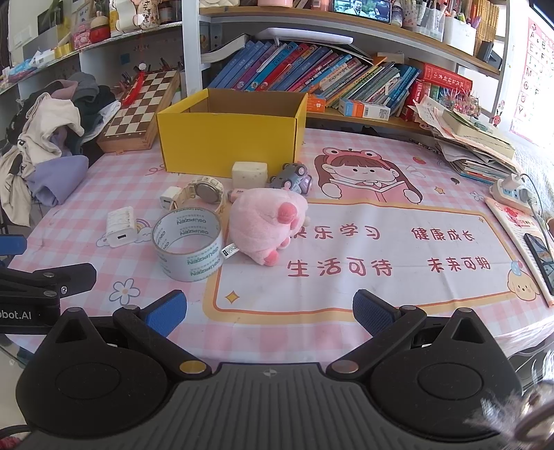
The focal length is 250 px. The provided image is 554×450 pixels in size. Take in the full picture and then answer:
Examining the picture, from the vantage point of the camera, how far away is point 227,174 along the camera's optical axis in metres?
0.43

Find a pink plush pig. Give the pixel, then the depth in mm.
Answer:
(266, 225), 266 mm

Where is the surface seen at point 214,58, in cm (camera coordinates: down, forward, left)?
(-45.8, 56.8, 14.1)

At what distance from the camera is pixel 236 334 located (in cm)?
23.5

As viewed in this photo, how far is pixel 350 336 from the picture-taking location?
0.23 meters

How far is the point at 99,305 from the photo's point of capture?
24.4 cm

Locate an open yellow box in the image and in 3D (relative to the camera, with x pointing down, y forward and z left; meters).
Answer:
(230,138), at (-0.145, 0.387, 0.059)

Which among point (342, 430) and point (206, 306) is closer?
point (342, 430)

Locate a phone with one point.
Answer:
[540,256]

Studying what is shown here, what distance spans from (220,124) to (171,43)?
0.69 metres

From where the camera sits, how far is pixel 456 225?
36.9 cm

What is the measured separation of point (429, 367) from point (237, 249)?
252 mm

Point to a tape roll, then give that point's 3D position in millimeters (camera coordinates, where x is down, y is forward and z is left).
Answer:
(188, 238), at (11, 330, 104)

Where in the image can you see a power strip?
(512, 194)

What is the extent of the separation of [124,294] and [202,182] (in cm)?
18.4

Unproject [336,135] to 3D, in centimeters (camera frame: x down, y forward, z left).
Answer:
(-24.8, 62.6, -18.0)

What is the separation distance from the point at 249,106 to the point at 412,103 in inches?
20.13

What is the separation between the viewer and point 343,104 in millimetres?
636

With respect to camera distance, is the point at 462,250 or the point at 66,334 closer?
the point at 66,334

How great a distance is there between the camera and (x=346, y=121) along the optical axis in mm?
652

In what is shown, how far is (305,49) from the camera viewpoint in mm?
584

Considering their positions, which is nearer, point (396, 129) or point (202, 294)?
point (202, 294)
